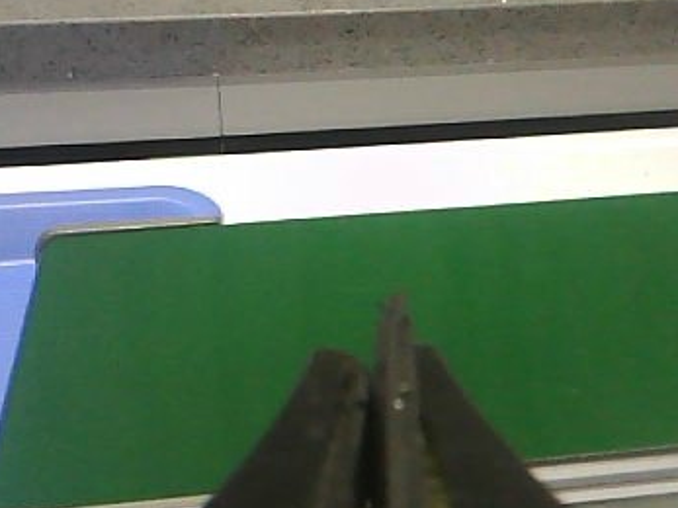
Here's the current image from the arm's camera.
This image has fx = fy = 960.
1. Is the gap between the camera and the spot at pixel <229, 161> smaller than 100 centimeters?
Yep
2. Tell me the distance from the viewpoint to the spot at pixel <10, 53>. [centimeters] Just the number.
55.3
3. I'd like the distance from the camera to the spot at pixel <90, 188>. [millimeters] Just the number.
575
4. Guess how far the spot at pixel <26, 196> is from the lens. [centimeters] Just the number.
51.7
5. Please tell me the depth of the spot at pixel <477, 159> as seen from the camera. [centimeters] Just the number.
60.1
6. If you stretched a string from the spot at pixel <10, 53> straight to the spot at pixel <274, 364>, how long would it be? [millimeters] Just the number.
295
